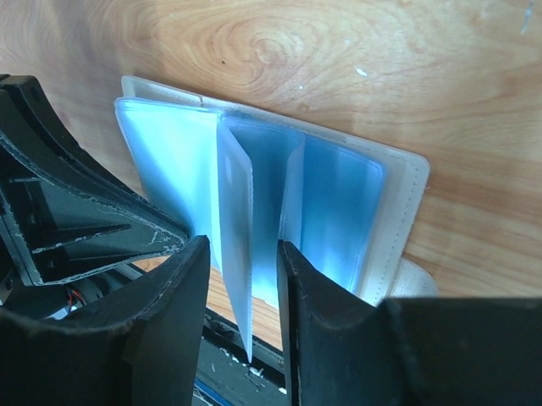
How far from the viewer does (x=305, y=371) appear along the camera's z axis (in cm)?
6.9

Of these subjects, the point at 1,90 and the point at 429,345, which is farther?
the point at 1,90

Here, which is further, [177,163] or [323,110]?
[177,163]

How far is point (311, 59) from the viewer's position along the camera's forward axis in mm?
132

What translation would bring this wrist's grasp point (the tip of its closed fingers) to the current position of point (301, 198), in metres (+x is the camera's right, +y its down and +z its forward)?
(0.024, -0.019, 0.004)

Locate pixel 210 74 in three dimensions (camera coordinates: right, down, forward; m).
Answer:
(-0.028, -0.058, 0.164)

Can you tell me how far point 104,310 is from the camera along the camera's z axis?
0.073 metres

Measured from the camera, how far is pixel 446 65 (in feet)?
0.355

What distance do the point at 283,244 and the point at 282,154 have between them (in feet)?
0.127

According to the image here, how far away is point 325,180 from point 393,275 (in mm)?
45

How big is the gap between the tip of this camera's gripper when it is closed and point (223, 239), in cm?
4.1

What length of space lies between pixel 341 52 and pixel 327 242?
0.074m

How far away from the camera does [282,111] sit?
148 millimetres

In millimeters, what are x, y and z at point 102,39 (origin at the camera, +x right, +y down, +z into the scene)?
(-96, -93, 201)

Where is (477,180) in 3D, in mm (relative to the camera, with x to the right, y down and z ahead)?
(64, -7, 116)

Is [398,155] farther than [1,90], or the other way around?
[1,90]

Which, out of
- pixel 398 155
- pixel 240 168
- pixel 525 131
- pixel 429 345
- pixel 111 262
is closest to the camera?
pixel 429 345

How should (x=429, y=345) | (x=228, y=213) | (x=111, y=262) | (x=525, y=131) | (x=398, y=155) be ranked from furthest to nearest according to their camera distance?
(x=111, y=262) > (x=228, y=213) > (x=398, y=155) > (x=525, y=131) > (x=429, y=345)

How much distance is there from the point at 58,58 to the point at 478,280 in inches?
10.80

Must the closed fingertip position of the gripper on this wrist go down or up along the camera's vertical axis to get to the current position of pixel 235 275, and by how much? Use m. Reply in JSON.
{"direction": "down", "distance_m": 0.019}

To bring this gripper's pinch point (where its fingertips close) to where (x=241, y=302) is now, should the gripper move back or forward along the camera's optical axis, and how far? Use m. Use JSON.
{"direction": "forward", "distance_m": 0.031}

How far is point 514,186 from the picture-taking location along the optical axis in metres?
0.110

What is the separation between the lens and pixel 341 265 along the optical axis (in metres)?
0.155

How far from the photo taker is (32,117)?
17.0 centimetres

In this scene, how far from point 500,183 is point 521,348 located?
95 millimetres

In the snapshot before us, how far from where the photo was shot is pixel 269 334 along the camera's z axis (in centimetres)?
21.7

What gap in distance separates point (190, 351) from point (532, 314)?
0.096 m
